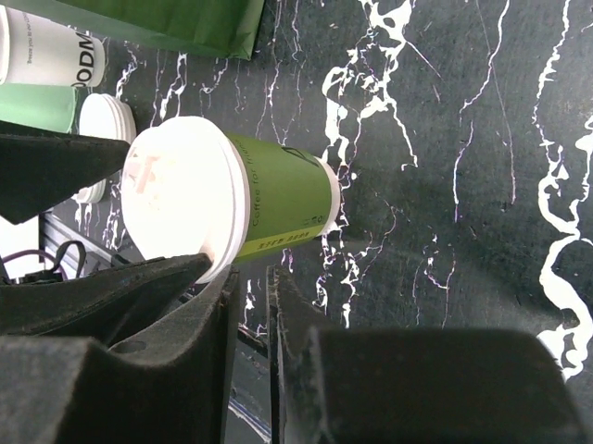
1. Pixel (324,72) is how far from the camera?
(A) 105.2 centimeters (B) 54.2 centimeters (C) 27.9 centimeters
C
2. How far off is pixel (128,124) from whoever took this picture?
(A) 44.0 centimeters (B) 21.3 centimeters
A
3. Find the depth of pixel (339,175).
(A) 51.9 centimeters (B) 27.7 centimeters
B
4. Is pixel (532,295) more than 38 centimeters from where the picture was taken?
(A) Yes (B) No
B
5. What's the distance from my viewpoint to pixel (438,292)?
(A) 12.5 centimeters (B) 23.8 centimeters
B
